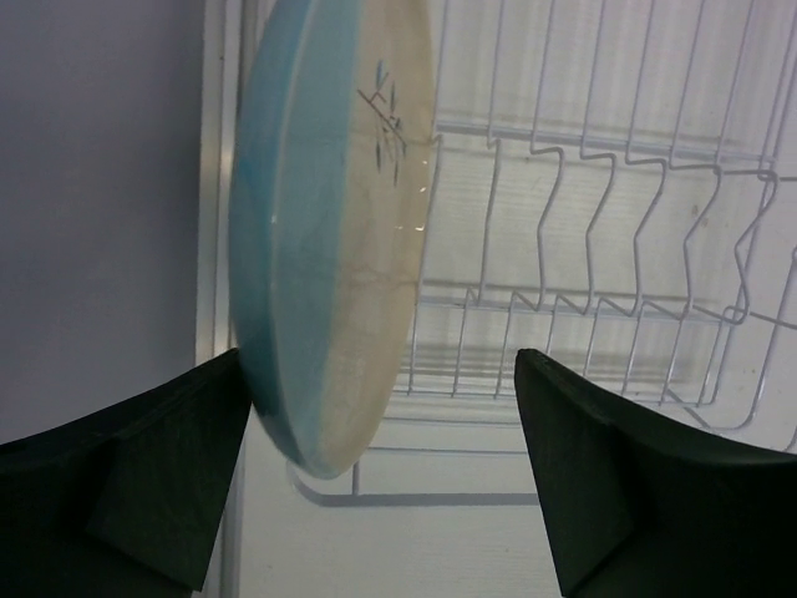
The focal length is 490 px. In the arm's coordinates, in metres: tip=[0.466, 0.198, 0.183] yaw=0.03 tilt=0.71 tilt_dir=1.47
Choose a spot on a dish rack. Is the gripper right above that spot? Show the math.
Dish rack: pixel (613, 223)
Where the gripper would land: (363, 282)
Offset right in the image ≈ 0.169 m
Offset up in the image ≈ 0.038 m
Image right, in the arm's axes = (cos(yaw), sin(yaw)) = (cos(0.03), sin(0.03)) = (1.000, 0.030)
Image up, in the arm's axes = (-sin(yaw), cos(yaw)) = (-0.030, 1.000)
Move = offset right * image right + offset up * image up = 0.169 * (1.000, 0.030) + 0.038 * (-0.030, 1.000) = (0.168, 0.043) m
Target = tip + move = (0.466, 0.198) + (0.168, 0.043) = (0.634, 0.241) m
Distance to move = sqrt(0.168^2 + 0.043^2) = 0.173 m
Lined up (within 0.02 m)? 0.173 >= 0.02, so no
